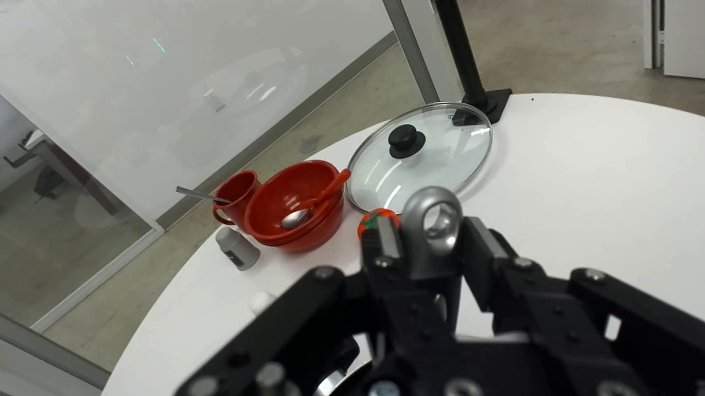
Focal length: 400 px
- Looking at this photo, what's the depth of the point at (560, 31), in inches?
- Around 92.6 in.
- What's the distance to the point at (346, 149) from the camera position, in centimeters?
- Around 81.2 cm.
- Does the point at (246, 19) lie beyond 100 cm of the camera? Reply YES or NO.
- YES.
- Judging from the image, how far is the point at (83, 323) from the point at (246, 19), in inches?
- Around 81.9 in.
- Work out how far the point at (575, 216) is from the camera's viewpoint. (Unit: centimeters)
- Around 45.8 cm.
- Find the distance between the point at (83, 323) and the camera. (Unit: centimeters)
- Around 241.5 cm.
